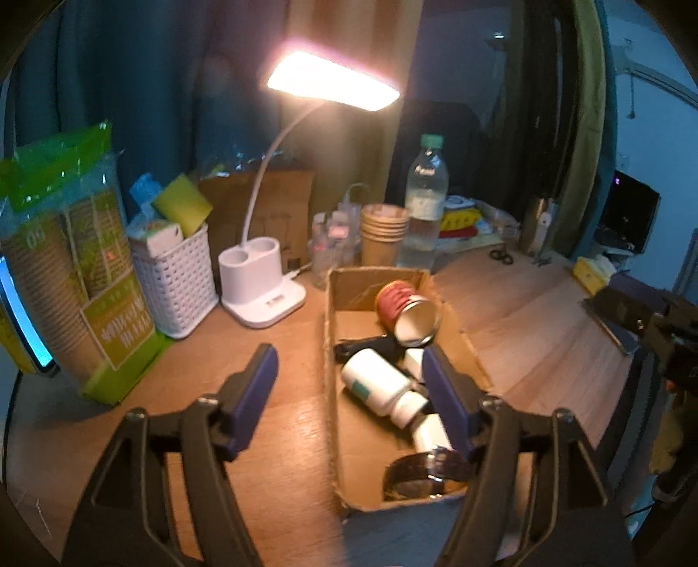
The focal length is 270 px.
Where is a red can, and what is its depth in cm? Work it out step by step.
Pixel: (410, 315)
Edges: (392, 333), (421, 295)
Span in pixels = sqrt((421 - 392)**2 + (333 - 295)**2) = 48 px
Physical span ~ 5.0 cm
Distance from the camera = focal length * physical span / span in pixels = 270 * 5.0 / 48 = 28.1 cm
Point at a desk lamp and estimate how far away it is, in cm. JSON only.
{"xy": [260, 296], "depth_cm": 35.2}
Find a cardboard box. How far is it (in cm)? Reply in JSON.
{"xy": [279, 215], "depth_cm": 37.3}
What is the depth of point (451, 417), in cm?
7.8
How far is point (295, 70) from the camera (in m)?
0.13
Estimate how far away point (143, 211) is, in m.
0.24
